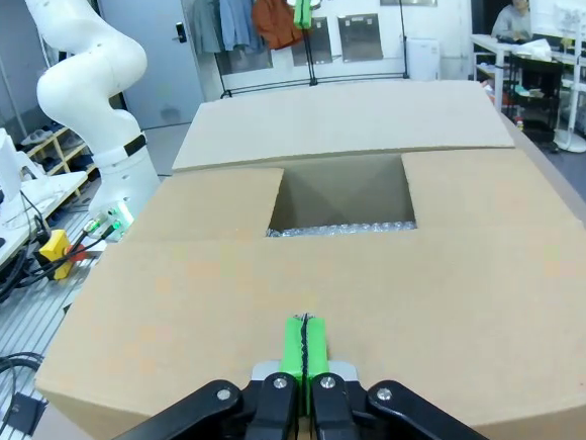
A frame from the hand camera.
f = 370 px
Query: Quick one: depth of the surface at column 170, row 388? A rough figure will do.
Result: 14 centimeters
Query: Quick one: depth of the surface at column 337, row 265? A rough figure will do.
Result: 19 centimeters
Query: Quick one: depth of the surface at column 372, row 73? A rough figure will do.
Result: 386 centimeters
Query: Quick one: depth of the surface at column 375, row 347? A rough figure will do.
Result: 15 centimeters
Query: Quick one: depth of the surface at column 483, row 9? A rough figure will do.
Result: 306 centimeters
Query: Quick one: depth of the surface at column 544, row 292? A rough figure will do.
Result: 15 centimeters
